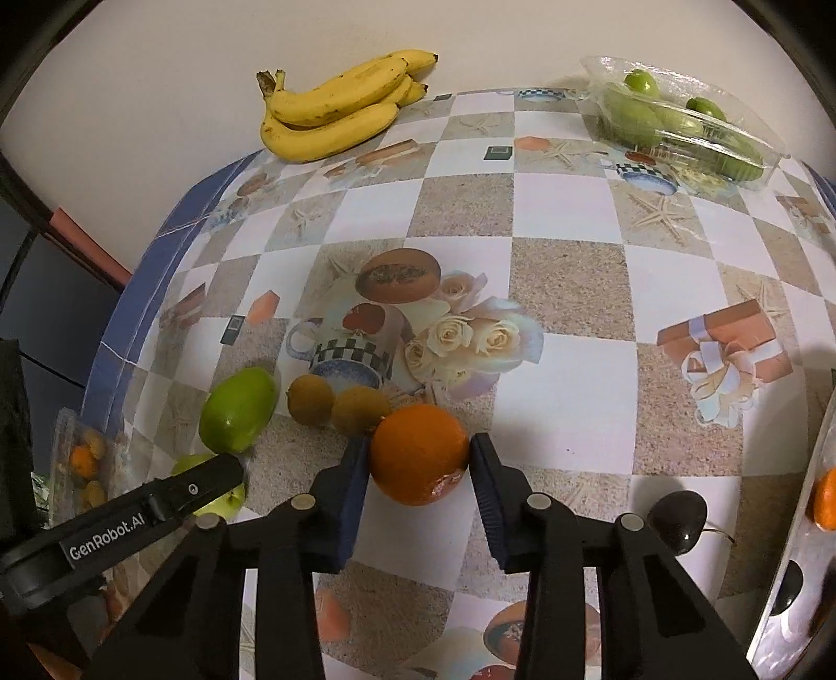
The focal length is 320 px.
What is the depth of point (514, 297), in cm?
15.5
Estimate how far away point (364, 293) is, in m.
0.185
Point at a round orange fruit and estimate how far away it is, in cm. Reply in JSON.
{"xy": [418, 452], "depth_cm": 10.6}
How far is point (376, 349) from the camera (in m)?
0.168
